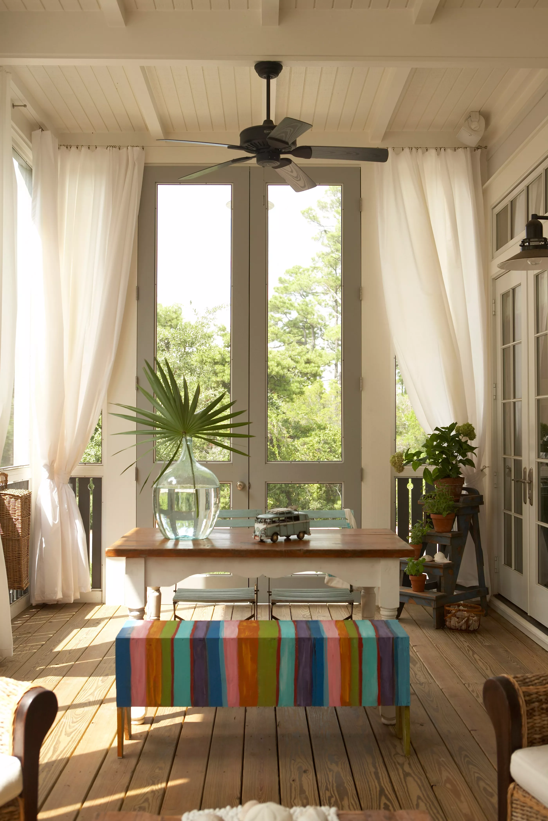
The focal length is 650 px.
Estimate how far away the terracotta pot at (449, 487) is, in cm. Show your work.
Edges: (434, 482), (464, 482)
Actual span ~ 20.6 cm
Span in pixels = 464 - 434 = 30 px
Distance = focal length * actual span / span in pixels = 650 * 20.6 / 30 = 446.3 cm
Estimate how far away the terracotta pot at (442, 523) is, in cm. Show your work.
Edges: (430, 517), (455, 517)
Actual span ~ 16.7 cm
Span in pixels = 455 - 430 = 25 px
Distance = focal length * actual span / span in pixels = 650 * 16.7 / 25 = 434.2 cm
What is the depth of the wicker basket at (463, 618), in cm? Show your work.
Edges: (444, 613), (482, 613)
Actual span ~ 24.0 cm
Span in pixels = 482 - 444 = 38 px
Distance = focal length * actual span / span in pixels = 650 * 24.0 / 38 = 410.5 cm
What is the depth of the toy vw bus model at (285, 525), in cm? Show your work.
Edges: (254, 526), (309, 523)
Actual span ~ 25.7 cm
Span in pixels = sqrt((309 - 254)**2 + (526 - 523)**2) = 55 px
Distance = focal length * actual span / span in pixels = 650 * 25.7 / 55 = 303.7 cm
